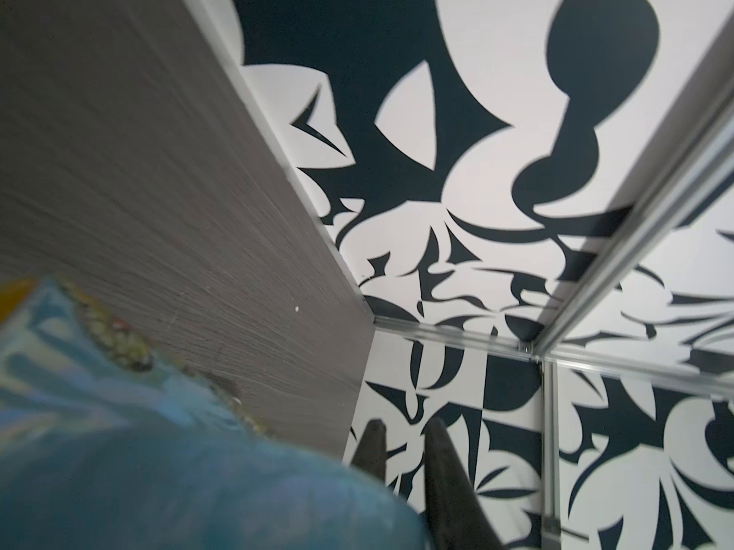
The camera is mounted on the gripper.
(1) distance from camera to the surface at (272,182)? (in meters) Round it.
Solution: 0.35 meters
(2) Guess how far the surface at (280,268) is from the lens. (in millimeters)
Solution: 384 millimeters
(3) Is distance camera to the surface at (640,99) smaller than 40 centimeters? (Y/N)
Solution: Y
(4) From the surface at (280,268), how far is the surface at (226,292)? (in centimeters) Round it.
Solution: 8 centimeters
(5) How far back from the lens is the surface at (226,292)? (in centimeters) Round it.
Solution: 31 centimeters
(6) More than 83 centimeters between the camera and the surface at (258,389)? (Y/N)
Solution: N
